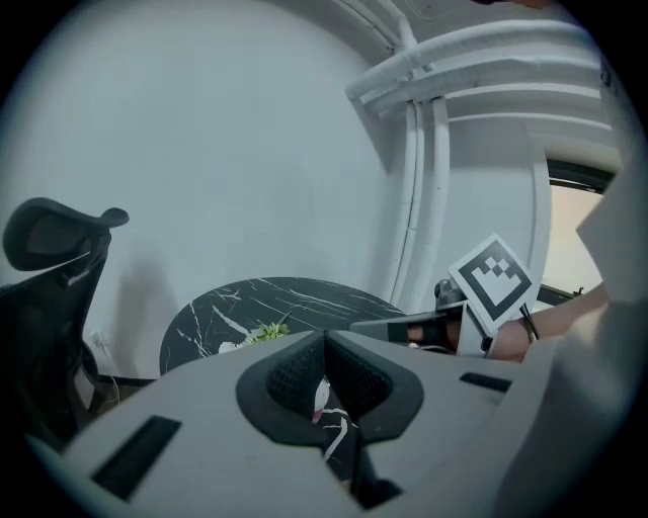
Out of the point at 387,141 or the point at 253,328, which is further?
the point at 387,141

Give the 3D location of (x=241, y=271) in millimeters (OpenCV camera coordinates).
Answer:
(-408, 69, 710)

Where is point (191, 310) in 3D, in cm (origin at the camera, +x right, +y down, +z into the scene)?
(-41.3, 16.5, 38.1)

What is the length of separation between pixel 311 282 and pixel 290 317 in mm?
347

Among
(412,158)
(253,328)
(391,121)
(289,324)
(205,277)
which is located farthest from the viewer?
(391,121)

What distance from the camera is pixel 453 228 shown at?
816mm

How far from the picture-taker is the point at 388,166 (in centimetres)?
117.8

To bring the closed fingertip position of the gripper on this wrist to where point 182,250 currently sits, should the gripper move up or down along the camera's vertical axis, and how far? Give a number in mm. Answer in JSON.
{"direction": "up", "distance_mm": 87}

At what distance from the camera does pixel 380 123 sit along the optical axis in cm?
102.3

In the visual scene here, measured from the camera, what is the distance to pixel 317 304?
59.5cm

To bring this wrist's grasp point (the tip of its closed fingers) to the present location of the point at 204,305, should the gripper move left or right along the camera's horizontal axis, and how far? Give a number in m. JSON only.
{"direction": "left", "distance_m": 0.405}

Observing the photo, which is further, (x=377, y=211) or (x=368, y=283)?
(x=368, y=283)

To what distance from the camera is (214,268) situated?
0.63 metres

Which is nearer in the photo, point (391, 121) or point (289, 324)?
point (289, 324)

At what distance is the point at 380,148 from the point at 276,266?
1.24 m

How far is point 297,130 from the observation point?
0.69m

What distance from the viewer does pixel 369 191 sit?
1.10 meters

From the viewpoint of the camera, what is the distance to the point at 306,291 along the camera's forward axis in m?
0.69

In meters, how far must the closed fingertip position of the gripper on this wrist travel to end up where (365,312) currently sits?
0.53

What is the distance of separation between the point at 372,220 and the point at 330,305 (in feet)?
2.80

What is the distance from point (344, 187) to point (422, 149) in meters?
0.57

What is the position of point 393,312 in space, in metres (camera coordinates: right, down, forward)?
(0.299, 0.232, 0.601)

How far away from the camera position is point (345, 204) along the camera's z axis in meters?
1.00

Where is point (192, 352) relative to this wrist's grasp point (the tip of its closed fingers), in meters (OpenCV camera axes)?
(-0.301, 0.160, 0.139)

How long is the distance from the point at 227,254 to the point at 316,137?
0.81 m

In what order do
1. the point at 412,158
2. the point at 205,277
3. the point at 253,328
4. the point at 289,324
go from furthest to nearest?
the point at 412,158, the point at 205,277, the point at 289,324, the point at 253,328

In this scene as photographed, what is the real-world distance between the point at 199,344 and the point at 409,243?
1.05 metres
